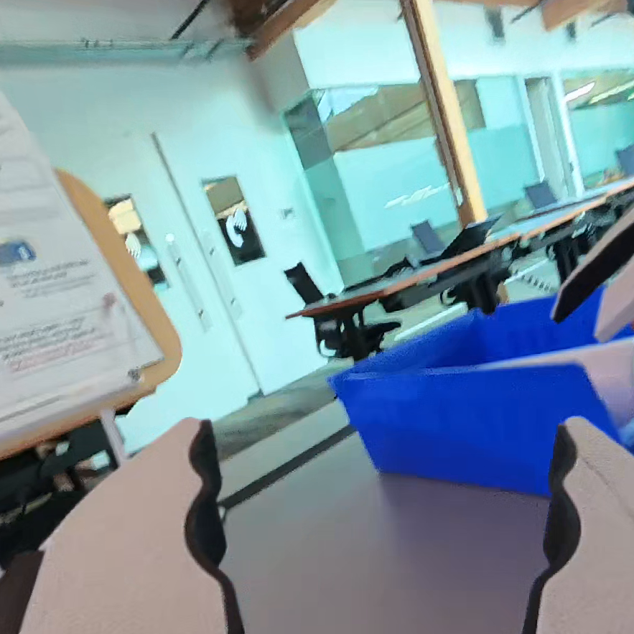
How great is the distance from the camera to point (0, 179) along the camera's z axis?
0.616 m

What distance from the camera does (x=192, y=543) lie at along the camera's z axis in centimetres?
8.6

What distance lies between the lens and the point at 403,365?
583 millimetres

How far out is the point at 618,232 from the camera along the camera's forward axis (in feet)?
1.065
